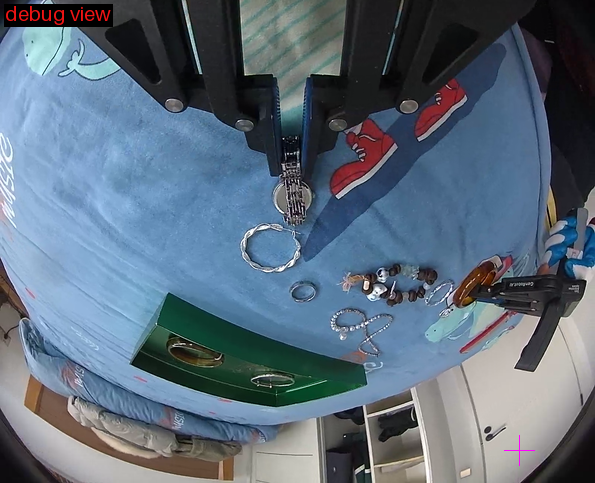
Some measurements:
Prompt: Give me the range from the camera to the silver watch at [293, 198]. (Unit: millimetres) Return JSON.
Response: {"estimate_mm": 124}

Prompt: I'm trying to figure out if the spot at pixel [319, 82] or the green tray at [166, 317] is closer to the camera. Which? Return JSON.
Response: {"estimate": "spot at pixel [319, 82]"}

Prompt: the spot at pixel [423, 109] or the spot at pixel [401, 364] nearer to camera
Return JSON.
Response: {"estimate": "spot at pixel [423, 109]"}

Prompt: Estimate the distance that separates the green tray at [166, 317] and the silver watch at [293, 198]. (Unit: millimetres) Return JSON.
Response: {"estimate_mm": 144}

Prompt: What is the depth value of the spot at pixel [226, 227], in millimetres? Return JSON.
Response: {"estimate_mm": 139}

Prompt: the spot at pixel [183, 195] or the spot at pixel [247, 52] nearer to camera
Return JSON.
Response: {"estimate": "spot at pixel [247, 52]"}

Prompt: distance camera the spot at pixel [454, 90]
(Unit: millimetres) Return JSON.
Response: {"estimate_mm": 92}

